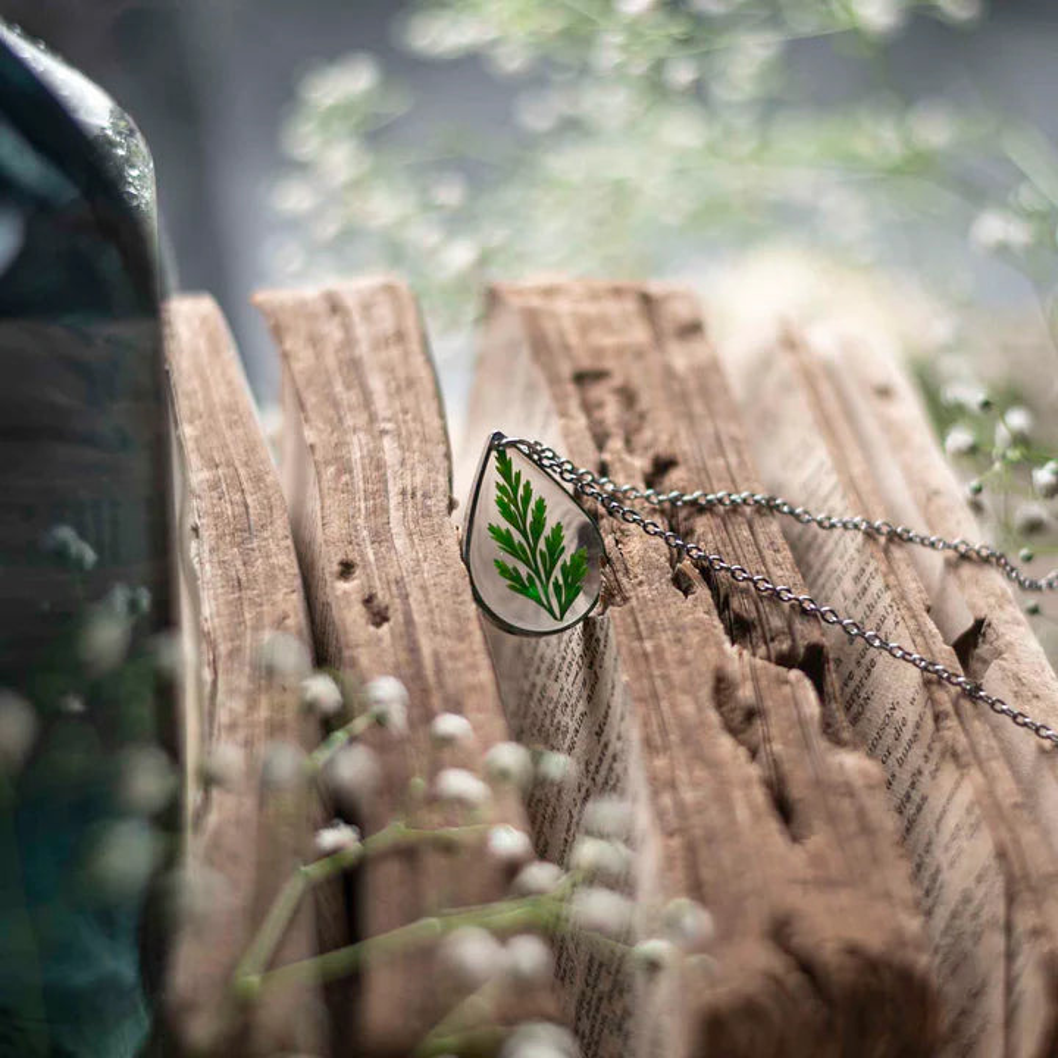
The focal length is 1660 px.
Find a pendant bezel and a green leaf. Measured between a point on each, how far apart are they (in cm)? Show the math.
Pendant bezel: pixel (469, 540), depth ≈ 24.9 cm
Green leaf: pixel (534, 544), depth ≈ 24.9 cm
Gap in the image plane ≈ 1.0 cm
Depth gap = 24.9 - 24.9 = 0.0 cm
Straight-line distance = √(gap in the image plane² + depth gap²) = √(1.0² + 0.0²) = 1.0 cm
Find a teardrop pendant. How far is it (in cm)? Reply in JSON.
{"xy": [529, 545], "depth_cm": 24.9}
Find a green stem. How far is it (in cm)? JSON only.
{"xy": [404, 941], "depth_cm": 21.2}
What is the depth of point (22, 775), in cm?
21.9
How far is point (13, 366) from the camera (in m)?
0.236
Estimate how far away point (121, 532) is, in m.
0.233
